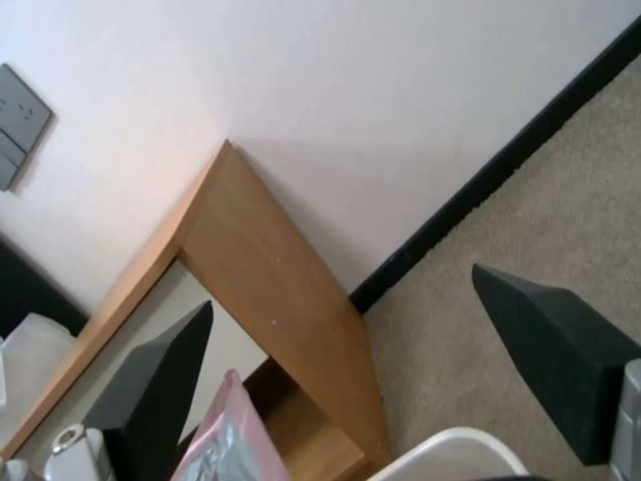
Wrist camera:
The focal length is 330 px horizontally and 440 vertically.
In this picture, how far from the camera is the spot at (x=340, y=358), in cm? around 57.9 centimeters
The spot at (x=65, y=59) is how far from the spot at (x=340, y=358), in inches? around 25.1 inches
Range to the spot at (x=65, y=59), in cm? around 57.4 centimeters
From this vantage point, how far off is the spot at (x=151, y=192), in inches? around 26.3 inches
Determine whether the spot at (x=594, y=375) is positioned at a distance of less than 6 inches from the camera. yes
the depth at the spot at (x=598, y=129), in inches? around 23.0 inches
